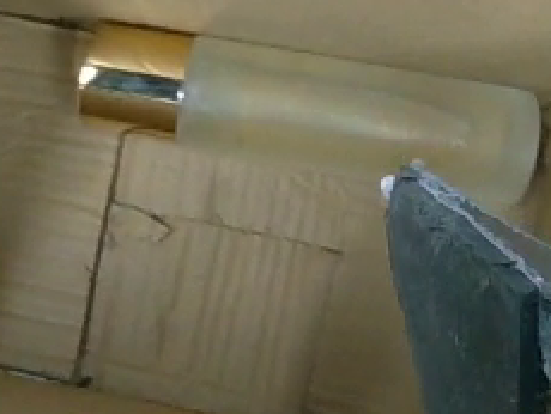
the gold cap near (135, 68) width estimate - 1.5 inches
